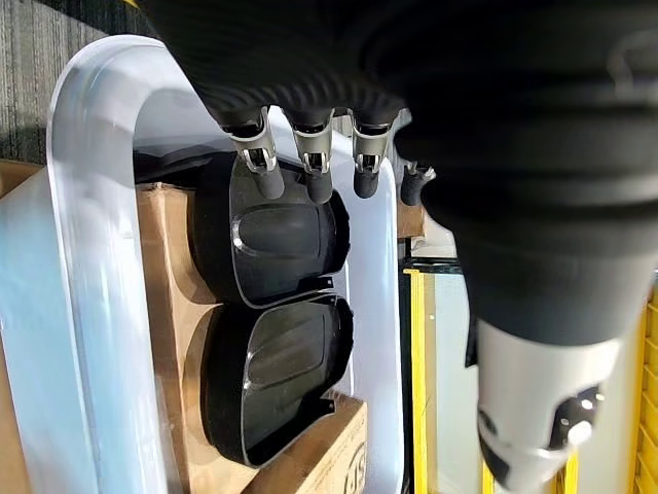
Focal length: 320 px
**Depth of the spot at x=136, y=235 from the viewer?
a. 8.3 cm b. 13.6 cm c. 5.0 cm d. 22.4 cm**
b

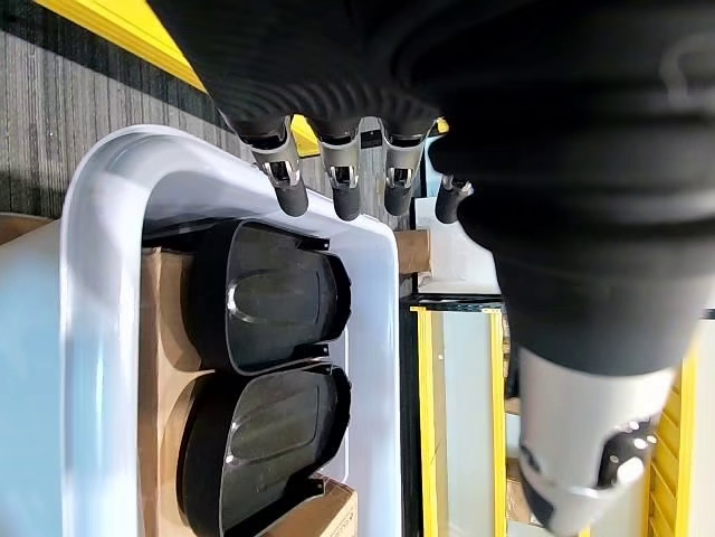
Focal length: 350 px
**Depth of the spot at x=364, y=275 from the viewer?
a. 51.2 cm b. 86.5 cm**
a

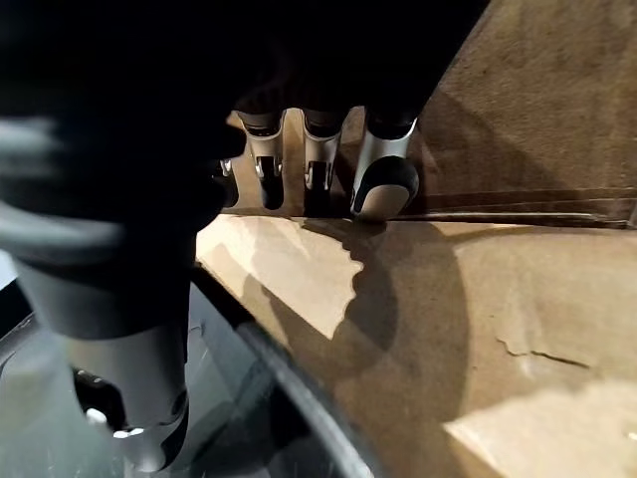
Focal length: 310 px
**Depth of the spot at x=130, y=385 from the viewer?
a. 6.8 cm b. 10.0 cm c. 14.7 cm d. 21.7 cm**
a

